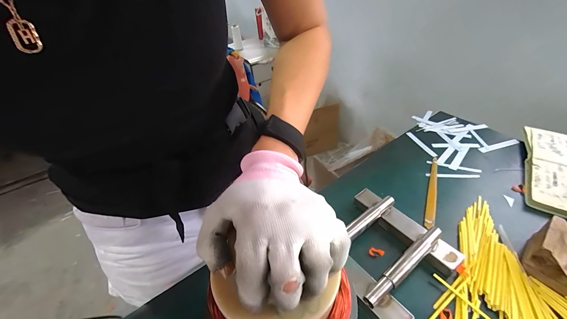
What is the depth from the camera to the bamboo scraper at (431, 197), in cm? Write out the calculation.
Opposite edges: (435, 157), (428, 229)
Real size across the line of sight ≈ 15.6 cm
Apparent size = √((435 - 428)² + (229 - 157)²) = 72 px
Focal length ≈ 250 px
Depth = focal length × real size / apparent size = 250 × 15.6 / 72 = 54.2 cm
